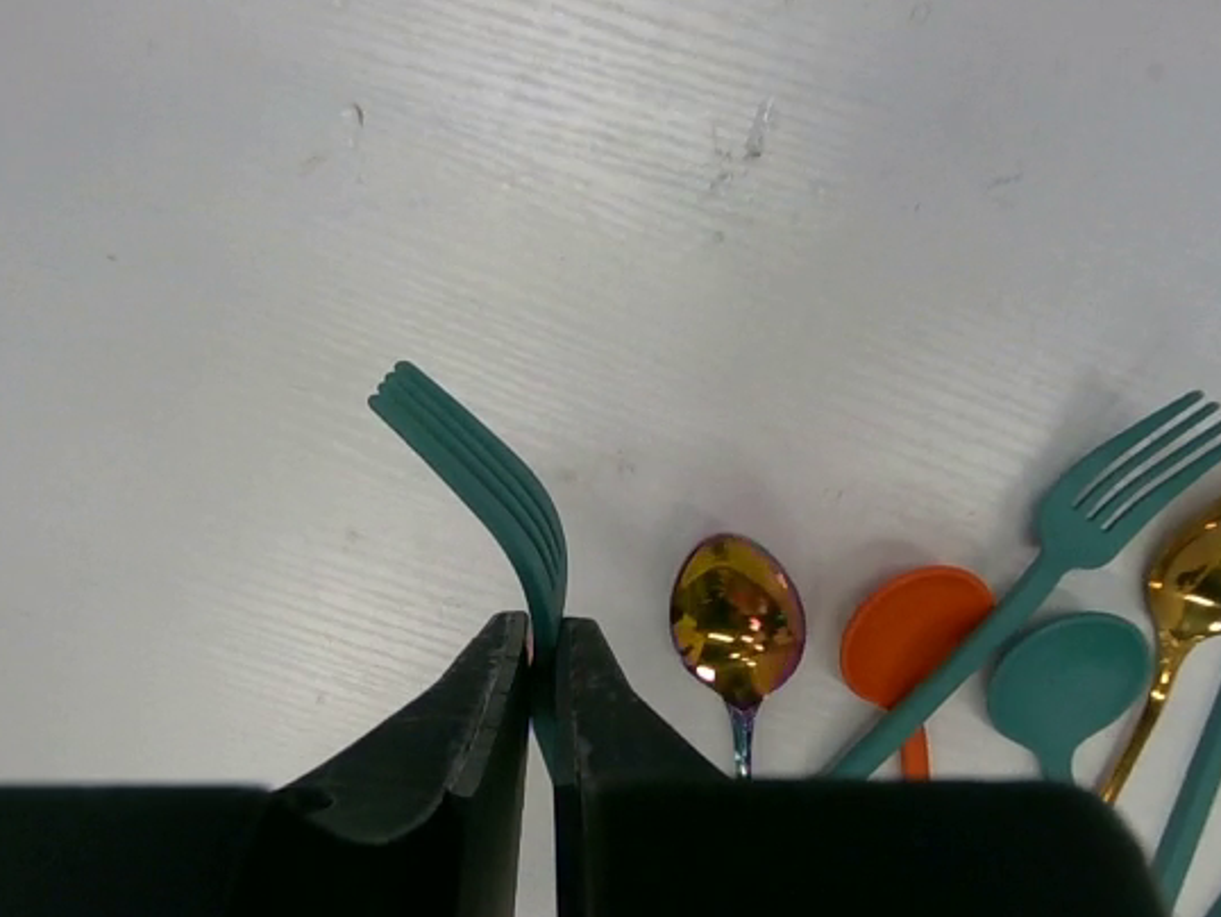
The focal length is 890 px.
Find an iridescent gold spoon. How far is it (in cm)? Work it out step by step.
Location: (740, 616)
Endpoints: (690, 674), (802, 619)
Apparent size = sqrt((802 - 690)^2 + (674 - 619)^2) = 125 px
Physical size ≈ 3.1 cm
Depth = focal length * physical size / apparent size = 890 * 3.1 / 125 = 22.1 cm
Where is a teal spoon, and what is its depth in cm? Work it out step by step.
Location: (1067, 684)
Endpoints: (1014, 741), (1121, 618)
Apparent size = sqrt((1121 - 1014)^2 + (741 - 618)^2) = 163 px
Physical size ≈ 4.2 cm
Depth = focal length * physical size / apparent size = 890 * 4.2 / 163 = 22.9 cm
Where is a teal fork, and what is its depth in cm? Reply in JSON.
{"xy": [475, 464], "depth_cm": 13.7}
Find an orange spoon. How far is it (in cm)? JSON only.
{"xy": [915, 636], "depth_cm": 22.0}
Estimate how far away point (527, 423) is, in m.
0.226
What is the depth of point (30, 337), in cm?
22.6
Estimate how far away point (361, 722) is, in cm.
24.7
